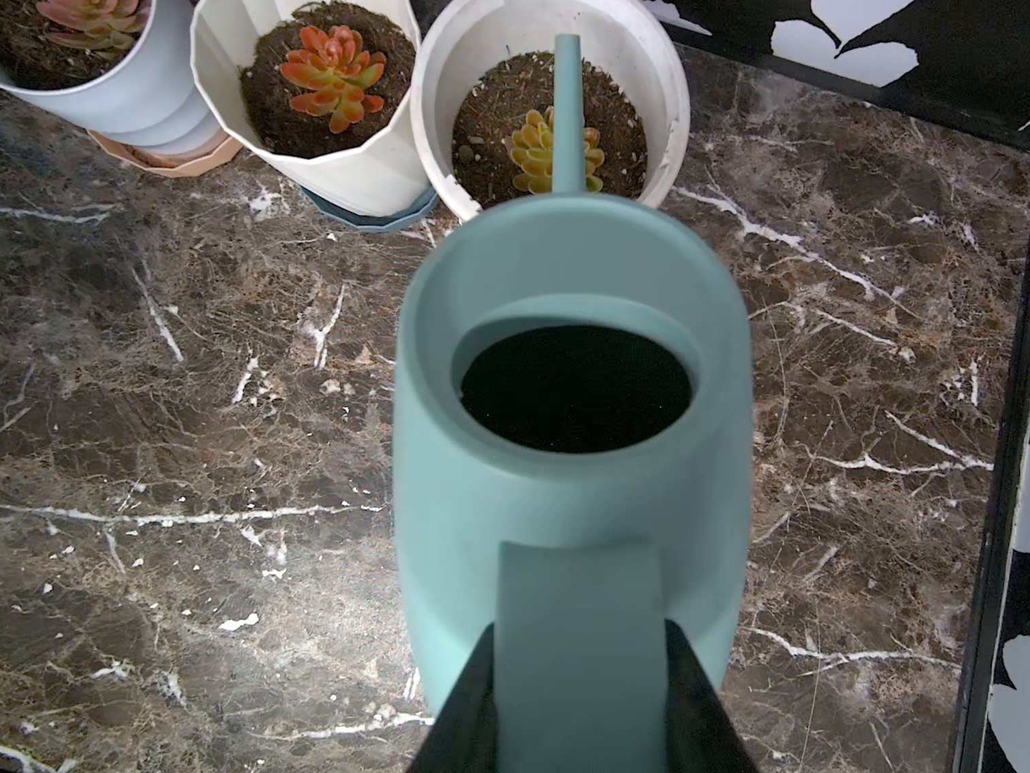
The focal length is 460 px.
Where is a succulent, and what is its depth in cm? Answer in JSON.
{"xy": [334, 68], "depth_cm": 30.3}
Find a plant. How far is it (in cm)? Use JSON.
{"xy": [90, 3], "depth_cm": 30.1}
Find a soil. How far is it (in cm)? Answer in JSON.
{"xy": [516, 88], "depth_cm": 32.3}
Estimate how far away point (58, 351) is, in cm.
37.9
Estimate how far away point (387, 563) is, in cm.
38.7
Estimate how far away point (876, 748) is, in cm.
41.1
